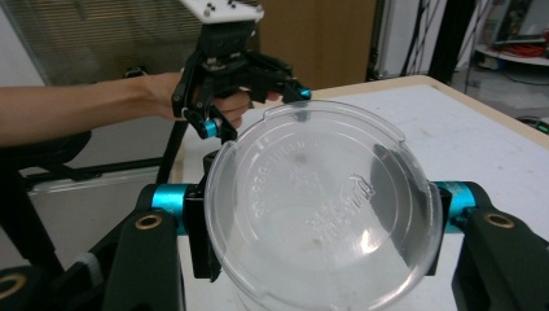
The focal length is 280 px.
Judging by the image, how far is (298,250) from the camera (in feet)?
0.251

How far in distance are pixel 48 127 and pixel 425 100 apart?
0.600 m

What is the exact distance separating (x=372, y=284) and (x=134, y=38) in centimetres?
221.0

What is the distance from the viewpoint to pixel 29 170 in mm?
1374

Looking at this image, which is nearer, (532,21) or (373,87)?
(373,87)

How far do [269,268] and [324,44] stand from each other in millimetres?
1831

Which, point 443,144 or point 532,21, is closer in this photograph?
point 443,144

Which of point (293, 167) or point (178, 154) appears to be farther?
point (178, 154)

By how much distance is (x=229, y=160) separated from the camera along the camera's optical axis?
3.28 inches

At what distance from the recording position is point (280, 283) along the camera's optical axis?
0.231ft

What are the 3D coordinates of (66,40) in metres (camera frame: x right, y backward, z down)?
(-1.371, -1.845, -0.762)

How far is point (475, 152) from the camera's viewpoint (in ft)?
1.269

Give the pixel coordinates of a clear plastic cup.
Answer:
(324, 214)

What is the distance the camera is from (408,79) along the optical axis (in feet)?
2.128

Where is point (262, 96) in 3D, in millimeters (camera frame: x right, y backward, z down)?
(-13, -311, -66)

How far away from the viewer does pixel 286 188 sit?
0.085m

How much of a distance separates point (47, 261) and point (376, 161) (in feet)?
2.181

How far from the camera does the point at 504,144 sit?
1.301ft
